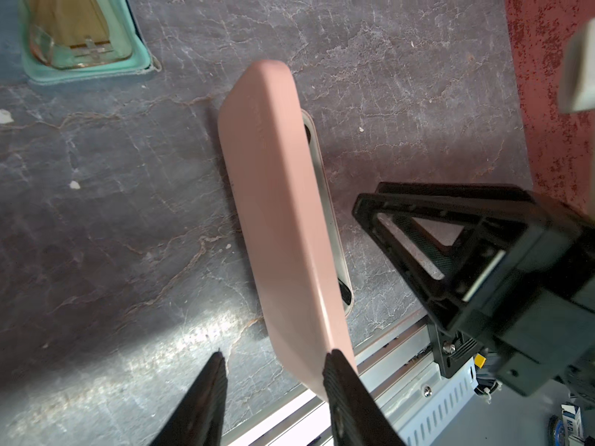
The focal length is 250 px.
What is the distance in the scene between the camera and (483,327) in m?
0.123

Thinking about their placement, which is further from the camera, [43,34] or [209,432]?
[43,34]

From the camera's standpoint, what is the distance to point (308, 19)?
0.224 metres

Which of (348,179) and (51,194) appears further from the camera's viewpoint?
(348,179)

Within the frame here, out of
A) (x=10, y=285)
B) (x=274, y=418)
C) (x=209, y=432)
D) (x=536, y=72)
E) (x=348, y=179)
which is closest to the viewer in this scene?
(x=209, y=432)

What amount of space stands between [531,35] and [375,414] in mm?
669

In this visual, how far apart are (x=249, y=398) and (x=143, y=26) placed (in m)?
0.249

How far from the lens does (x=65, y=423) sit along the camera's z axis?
12.5cm

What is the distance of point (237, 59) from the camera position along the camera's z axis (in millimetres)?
187

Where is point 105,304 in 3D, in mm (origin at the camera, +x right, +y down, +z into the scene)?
(-112, 44, 136)

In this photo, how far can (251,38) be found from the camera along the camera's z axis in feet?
0.635

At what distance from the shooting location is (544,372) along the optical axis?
107 mm

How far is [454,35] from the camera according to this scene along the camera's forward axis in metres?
0.356

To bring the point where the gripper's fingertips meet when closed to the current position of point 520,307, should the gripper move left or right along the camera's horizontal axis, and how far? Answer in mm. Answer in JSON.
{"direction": "right", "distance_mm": 95}

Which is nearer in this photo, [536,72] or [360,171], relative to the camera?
[360,171]

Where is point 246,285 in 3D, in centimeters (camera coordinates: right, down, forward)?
(-3.8, 4.4, 18.4)

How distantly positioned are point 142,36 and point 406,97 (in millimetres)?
264

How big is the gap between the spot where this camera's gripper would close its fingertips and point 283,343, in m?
0.068

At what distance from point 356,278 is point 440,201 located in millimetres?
123

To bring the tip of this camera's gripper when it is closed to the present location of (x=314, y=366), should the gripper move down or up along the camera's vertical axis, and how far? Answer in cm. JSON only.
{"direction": "down", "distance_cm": 2.0}

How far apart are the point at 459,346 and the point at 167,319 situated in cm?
30.8

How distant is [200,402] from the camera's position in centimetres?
6.8

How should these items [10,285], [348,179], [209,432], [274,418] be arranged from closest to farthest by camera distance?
[209,432] → [10,285] → [274,418] → [348,179]

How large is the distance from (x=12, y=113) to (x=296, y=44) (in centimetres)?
20.0

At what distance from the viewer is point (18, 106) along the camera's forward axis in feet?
0.392

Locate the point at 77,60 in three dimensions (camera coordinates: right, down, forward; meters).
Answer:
(-0.118, -0.082, 0.124)

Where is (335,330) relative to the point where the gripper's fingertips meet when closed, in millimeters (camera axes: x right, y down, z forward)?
(25, -3, 24)
